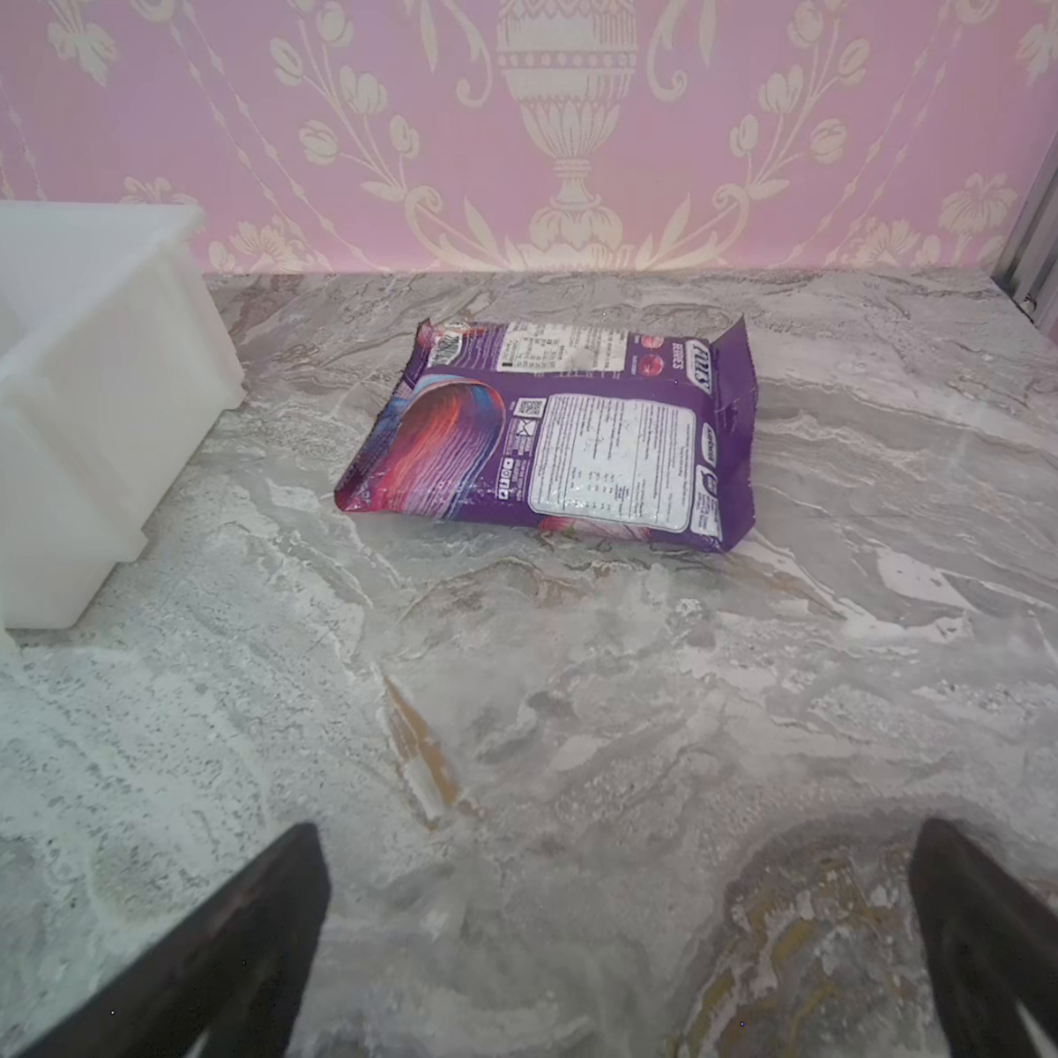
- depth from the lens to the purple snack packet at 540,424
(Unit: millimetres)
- 243 millimetres.
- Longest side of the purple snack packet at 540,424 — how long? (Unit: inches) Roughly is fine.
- 6 inches.
